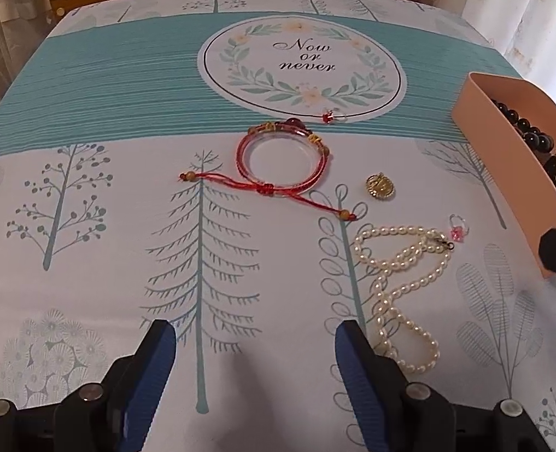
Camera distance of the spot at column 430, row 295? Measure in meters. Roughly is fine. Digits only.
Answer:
0.18
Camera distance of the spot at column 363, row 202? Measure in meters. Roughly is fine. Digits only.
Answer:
0.21
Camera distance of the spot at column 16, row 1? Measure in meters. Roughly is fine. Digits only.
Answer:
0.66
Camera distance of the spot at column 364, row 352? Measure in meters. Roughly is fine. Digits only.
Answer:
0.10
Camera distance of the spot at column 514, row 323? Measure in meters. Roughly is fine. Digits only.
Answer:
0.17
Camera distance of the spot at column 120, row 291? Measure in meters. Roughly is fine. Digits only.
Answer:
0.17
